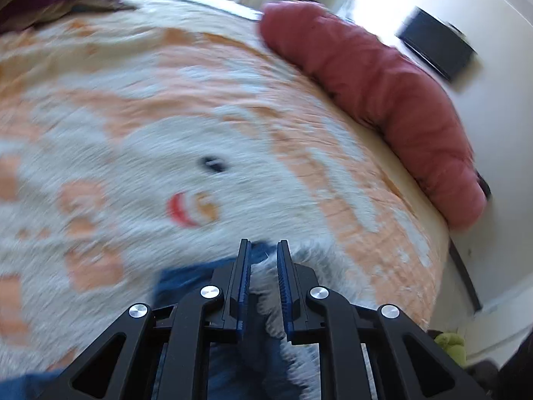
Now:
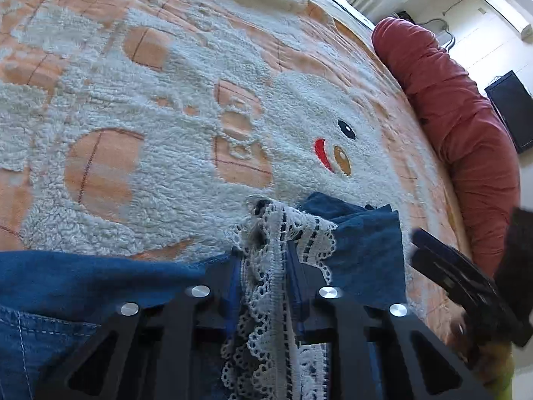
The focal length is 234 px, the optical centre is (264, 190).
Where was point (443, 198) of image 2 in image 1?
[374, 169]
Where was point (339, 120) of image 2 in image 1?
[201, 159]
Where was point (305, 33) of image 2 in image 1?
[163, 67]
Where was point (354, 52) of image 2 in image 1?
[228, 59]
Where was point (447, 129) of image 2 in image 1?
[359, 94]
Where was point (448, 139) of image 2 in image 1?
[364, 103]
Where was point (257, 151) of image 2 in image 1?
[103, 249]
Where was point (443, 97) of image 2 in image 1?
[344, 64]
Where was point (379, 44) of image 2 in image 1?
[266, 34]
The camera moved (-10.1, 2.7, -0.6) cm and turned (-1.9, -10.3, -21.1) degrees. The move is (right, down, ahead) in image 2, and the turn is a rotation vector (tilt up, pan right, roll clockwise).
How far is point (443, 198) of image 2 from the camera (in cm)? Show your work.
Match in image 1: (374, 169)
Lens distortion: too large to triangulate
Depth by eye: about 47.0 cm
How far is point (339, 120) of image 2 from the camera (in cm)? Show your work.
Match in image 1: (201, 159)
Lens distortion: too large to triangulate
Depth by eye: about 27.6 cm
